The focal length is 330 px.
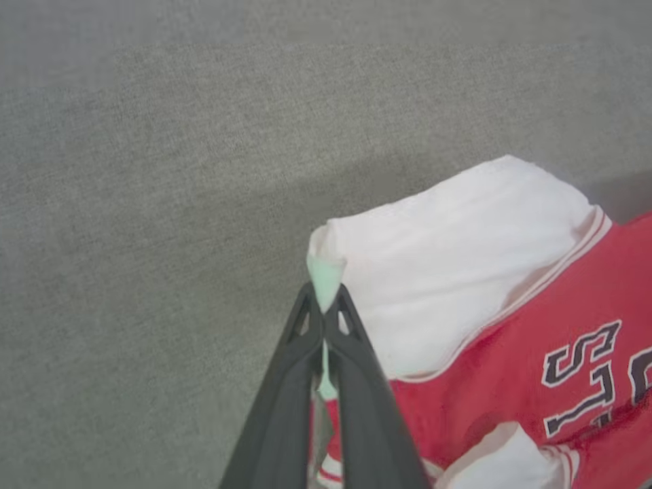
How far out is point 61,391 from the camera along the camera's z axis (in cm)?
18.0

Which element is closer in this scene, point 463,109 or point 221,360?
point 221,360

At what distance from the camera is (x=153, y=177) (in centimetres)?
20.1

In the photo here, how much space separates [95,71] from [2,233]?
113 mm

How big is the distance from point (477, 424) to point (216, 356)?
0.557 ft

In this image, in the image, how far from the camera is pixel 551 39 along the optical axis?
0.276 meters

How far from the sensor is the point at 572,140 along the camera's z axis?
0.850ft

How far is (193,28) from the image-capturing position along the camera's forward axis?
0.726ft

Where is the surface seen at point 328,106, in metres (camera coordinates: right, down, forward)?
(0.001, -0.094, 0.225)

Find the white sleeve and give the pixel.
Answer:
(439,272)

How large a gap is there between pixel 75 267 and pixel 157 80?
126mm

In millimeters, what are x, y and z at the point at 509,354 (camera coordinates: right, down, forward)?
(123, 74, 225)

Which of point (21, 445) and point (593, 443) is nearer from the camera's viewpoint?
point (21, 445)

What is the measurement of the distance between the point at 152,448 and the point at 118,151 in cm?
17.3

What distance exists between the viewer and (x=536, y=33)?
0.898 feet

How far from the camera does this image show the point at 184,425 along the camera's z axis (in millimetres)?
189

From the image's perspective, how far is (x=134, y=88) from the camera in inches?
8.20

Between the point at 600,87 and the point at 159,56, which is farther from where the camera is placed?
the point at 600,87
